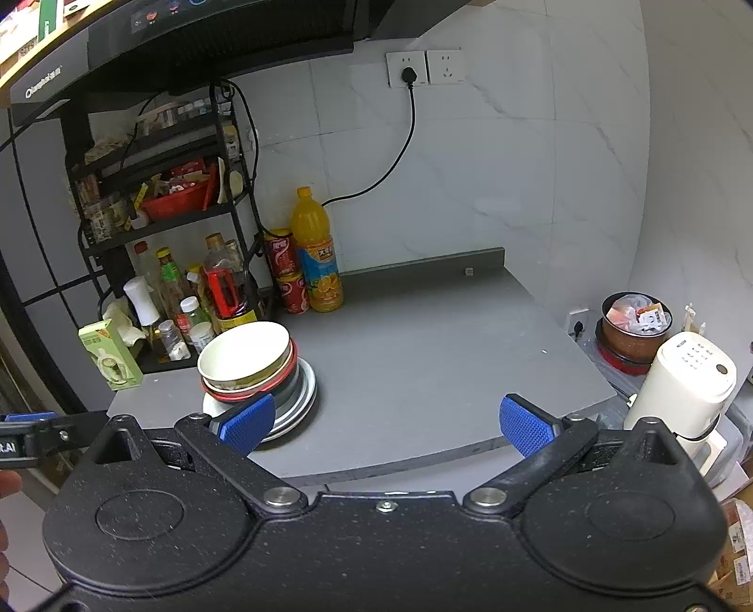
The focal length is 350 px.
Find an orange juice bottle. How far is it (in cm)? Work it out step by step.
Location: (309, 221)
Edges: (298, 253), (333, 245)
Span in pixels = sqrt((333 - 298)**2 + (253 - 245)**2) = 36 px
Actual span ~ 7.4 cm
Distance from the camera = focal length * actual span / span in pixels = 350 * 7.4 / 36 = 71.9 cm
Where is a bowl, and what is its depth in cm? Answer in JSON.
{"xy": [244, 356], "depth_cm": 49.4}
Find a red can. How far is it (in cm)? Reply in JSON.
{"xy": [291, 285], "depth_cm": 74.5}
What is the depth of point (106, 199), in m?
0.542
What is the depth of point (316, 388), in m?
0.574
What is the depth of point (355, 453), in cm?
45.6
